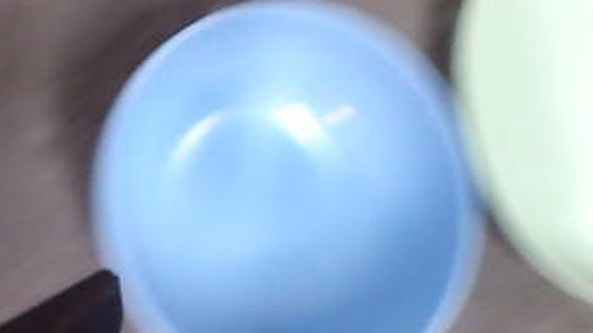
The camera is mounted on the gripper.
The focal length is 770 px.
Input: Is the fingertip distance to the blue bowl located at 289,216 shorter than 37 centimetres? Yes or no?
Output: Yes.
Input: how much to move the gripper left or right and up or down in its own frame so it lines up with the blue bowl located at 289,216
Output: Left by 5.0 centimetres / down by 8.3 centimetres.
